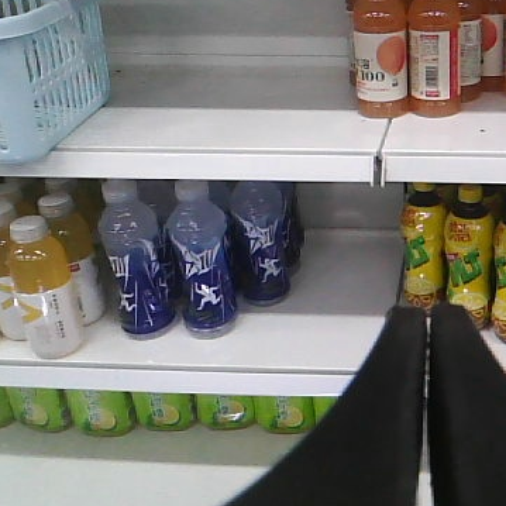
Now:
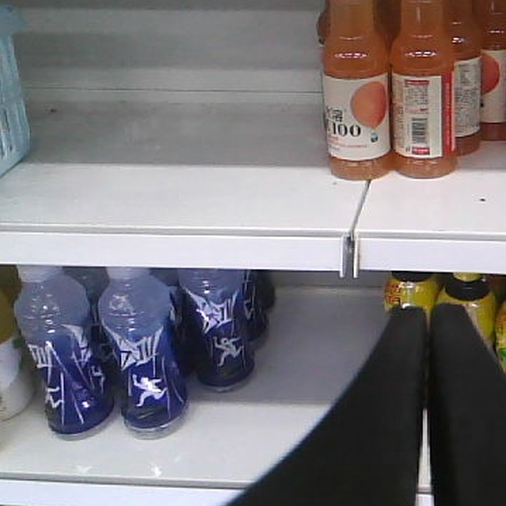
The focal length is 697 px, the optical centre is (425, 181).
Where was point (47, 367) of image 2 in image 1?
[124, 276]
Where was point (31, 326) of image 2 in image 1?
[112, 239]
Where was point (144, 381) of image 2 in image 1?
[204, 288]
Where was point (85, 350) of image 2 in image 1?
[154, 263]
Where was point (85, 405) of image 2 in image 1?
[154, 309]
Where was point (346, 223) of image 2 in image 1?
[374, 146]
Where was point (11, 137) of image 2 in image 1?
[98, 86]
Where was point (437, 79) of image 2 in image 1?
[446, 34]
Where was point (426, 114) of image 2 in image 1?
[437, 63]
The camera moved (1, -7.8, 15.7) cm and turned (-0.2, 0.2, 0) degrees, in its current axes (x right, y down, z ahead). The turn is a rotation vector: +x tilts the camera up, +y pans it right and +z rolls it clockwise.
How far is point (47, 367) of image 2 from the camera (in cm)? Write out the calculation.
Match in image 1: (124, 276)
Lens distortion: small
Corrected for the turn = (124, 276) rotated by (0.2, -0.2, 0) degrees = (121, 274)
Disparity in y = 274 - 367 = -93 px
Pixels from centre = 274 - 181 = 93 px
Depth = (focal length * move down - pixels from centre * move ahead) / disparity = (697 * (-7.8) - 93 * 15.7) / (-93) = (-5436.6 - 1460.1) / (-93) = -6896.7 / (-93) = 74.2 cm
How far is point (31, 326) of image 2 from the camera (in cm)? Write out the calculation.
Match in image 1: (112, 239)
Lens distortion: small
Corrected for the turn = (112, 239) rotated by (0.2, -0.2, 0) degrees = (109, 237)
Disparity in y = 237 - 326 = -89 px
Pixels from centre = 237 - 181 = 56 px
Depth = (focal length * move down - pixels from centre * move ahead) / disparity = (697 * (-7.8) - 56 * 15.7) / (-89) = (-5436.6 - 879.2) / (-89) = -6315.8 / (-89) = 71.0 cm
